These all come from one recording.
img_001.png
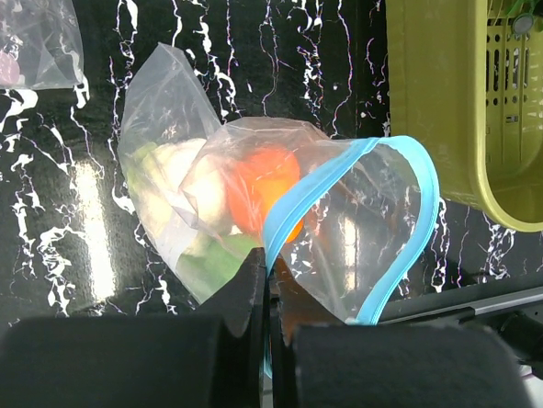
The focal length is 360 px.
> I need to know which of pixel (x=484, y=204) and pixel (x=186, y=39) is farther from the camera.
Pixel (x=186, y=39).
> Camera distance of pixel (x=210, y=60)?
About 0.377 meters.
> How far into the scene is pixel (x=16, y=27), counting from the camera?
About 0.270 meters.
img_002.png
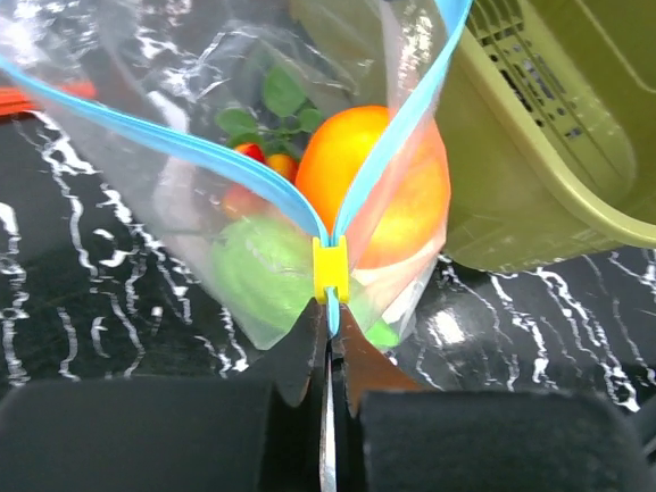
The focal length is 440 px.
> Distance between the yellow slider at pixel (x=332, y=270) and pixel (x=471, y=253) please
About 0.242 meters.
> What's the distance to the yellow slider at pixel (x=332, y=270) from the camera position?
About 0.126 meters.
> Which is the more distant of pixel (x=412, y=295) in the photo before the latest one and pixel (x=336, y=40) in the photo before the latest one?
Pixel (x=412, y=295) in the photo before the latest one.
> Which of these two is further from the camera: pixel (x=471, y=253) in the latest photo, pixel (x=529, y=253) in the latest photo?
Pixel (x=471, y=253) in the latest photo.
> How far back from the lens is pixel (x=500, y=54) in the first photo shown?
About 0.454 meters.
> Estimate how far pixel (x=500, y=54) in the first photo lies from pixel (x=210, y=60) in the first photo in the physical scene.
About 0.365 meters.
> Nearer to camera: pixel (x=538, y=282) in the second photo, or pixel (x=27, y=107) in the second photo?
Pixel (x=27, y=107) in the second photo.
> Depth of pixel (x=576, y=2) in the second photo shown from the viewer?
About 0.417 meters.
